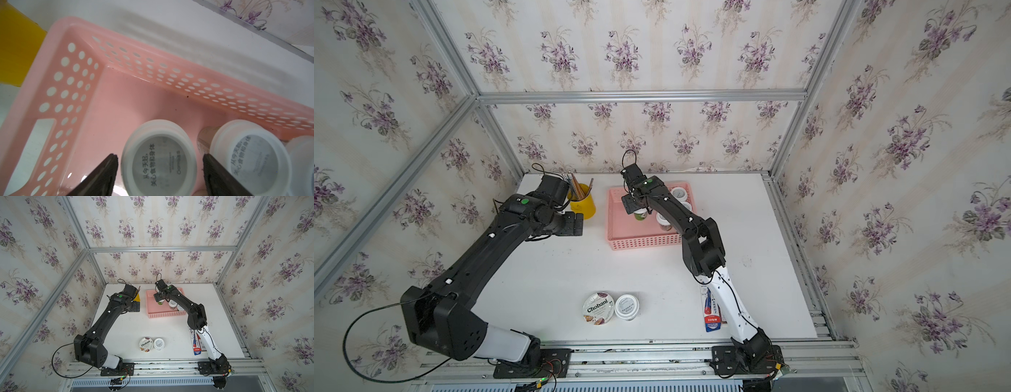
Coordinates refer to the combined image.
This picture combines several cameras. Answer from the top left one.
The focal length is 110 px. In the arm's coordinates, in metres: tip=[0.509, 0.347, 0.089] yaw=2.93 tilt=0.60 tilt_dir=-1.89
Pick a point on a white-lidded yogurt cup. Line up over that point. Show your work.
White-lidded yogurt cup: pixel (157, 163)
Spot straight below the gripper: (157, 160)
Offset right in the image ≈ 0.000 m
Offset up in the image ≈ -0.001 m
Image right, in the arm's axes = (cos(yaw), sin(yaw)) = (cos(2.93), sin(2.93)) = (-0.978, 0.210)
Image up, in the arm's axes = (-sin(yaw), cos(yaw)) = (-0.210, -0.978)
Move = offset right × image right + offset up × image up = 0.000 × (-0.978, 0.210) + (-0.001) × (-0.210, -0.978) = (0.000, 0.001) m
Goal = tip + move = (0.509, 0.347) + (0.000, 0.001) = (0.509, 0.348) m
Distance to move = √(0.000² + 0.001²) = 0.001 m
Lined up already (within 0.02 m)? 0.001 < 0.02, so yes
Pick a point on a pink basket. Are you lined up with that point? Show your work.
Pink basket: pixel (71, 81)
Spot straight below the gripper: (157, 160)
Offset right in the image ≈ -0.098 m
Offset up in the image ≈ 0.070 m
Image right, in the arm's axes = (cos(yaw), sin(yaw)) = (cos(2.93), sin(2.93)) = (-0.978, 0.210)
Image up, in the arm's axes = (-sin(yaw), cos(yaw)) = (-0.210, -0.978)
Move = offset right × image right + offset up × image up = -0.098 × (-0.978, 0.210) + 0.070 × (-0.210, -0.978) = (0.081, -0.089) m
Goal = tip + move = (0.509, 0.347) + (0.081, -0.089) = (0.590, 0.258) m
Distance to move = √(0.081² + (-0.089)²) = 0.120 m
Lined up (within 0.02 m)? 0.120 ≥ 0.02, so no
